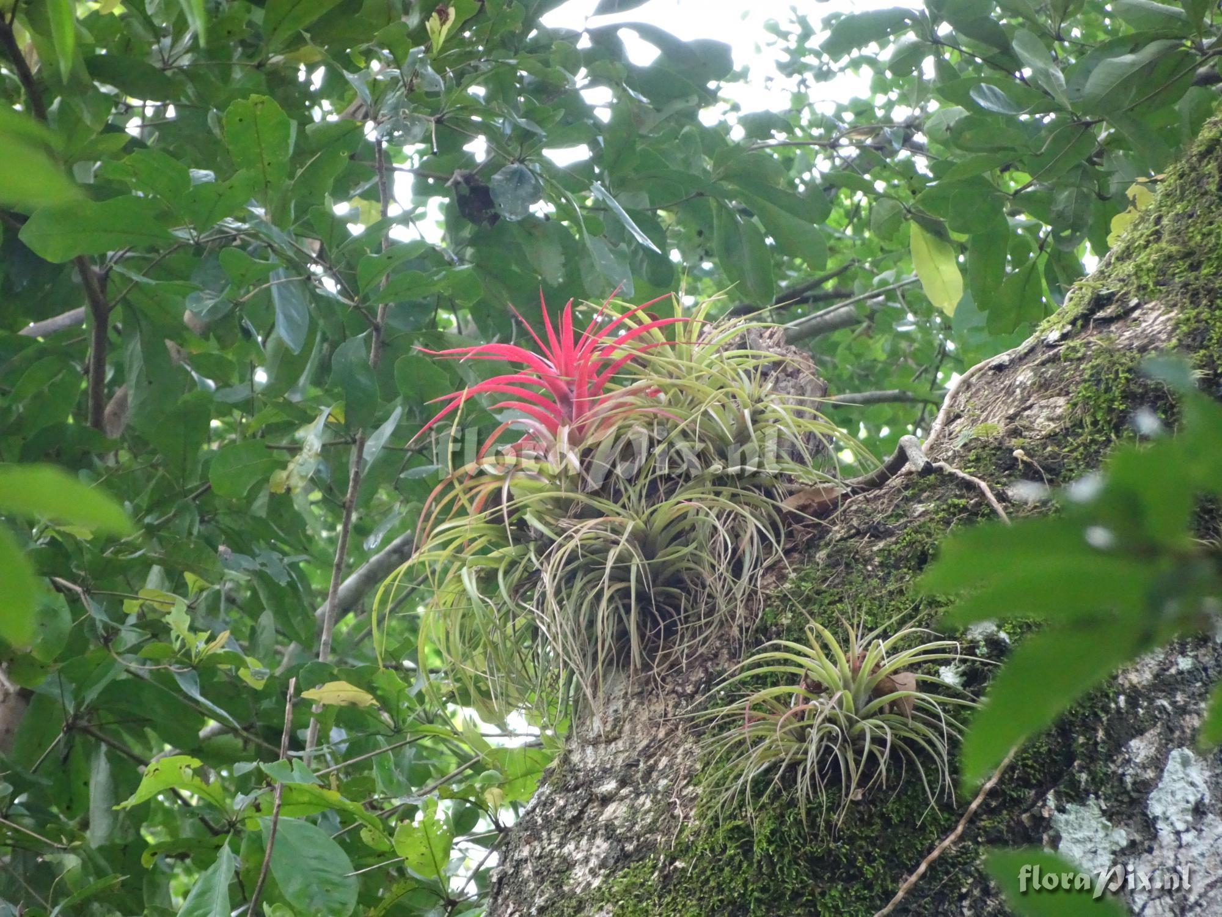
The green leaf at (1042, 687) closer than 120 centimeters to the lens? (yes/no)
Yes.
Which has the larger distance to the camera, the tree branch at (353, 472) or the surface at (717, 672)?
tree branch at (353, 472)
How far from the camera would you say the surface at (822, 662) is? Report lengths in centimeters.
83.9
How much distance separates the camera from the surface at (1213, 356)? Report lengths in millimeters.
889
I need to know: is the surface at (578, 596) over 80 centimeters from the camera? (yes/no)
Yes.
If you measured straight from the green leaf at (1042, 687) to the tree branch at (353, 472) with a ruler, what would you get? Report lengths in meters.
0.807
